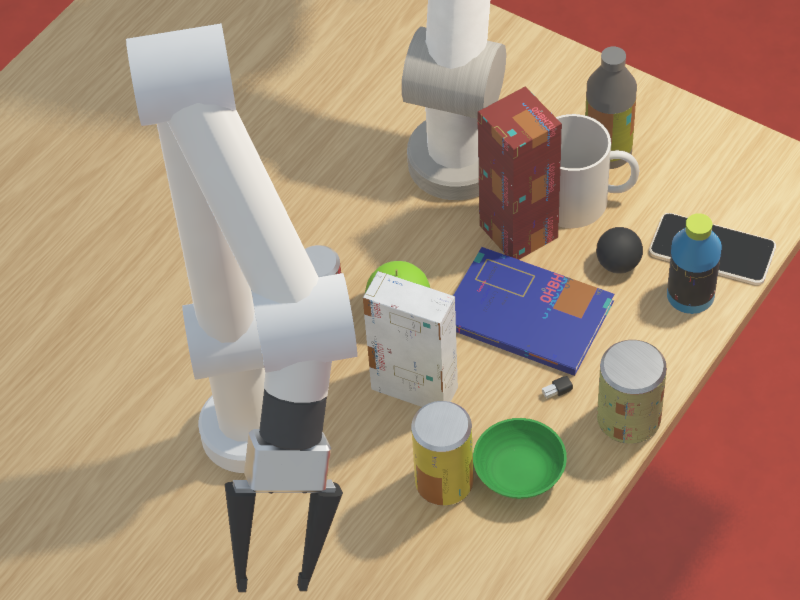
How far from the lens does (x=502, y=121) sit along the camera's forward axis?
236.8 cm

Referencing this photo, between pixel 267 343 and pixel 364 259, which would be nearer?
pixel 267 343

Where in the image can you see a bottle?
(694, 266)

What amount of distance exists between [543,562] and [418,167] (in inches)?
22.16

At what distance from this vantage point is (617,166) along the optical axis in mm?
2595

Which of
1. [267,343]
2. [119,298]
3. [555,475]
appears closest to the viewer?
[267,343]

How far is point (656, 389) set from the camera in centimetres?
227.4

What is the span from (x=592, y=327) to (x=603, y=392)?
0.497 feet

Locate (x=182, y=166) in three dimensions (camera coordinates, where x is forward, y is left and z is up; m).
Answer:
(1.976, 0.210, 0.129)

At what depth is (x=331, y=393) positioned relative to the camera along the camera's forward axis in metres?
2.411

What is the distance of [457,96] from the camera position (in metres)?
2.438

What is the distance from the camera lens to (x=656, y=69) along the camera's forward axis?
154.05 inches

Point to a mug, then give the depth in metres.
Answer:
(592, 180), 2.477 metres

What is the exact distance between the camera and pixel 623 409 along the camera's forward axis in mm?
2294

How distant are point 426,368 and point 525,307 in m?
0.191

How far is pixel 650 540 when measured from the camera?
3305 mm

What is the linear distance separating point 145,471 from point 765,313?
1530 millimetres

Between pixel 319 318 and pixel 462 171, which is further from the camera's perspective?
pixel 462 171

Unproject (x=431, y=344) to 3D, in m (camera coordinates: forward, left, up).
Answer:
(2.280, -0.035, -0.049)
